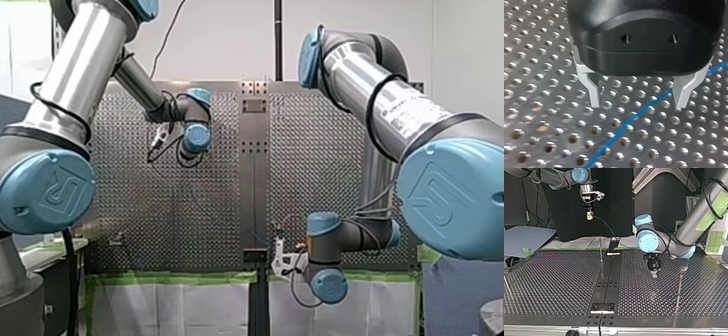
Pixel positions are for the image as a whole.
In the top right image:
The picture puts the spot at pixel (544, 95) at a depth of 20 centimeters.
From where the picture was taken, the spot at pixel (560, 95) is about 20 centimeters away.
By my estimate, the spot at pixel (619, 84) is 22 centimeters from the camera.
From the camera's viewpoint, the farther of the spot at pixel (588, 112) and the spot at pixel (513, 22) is the spot at pixel (513, 22).
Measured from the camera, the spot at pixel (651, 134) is 20 centimeters away.
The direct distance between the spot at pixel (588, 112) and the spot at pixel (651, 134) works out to 6 centimeters.
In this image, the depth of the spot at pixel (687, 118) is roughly 22 centimeters.
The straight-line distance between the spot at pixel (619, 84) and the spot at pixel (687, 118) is 8 centimeters.
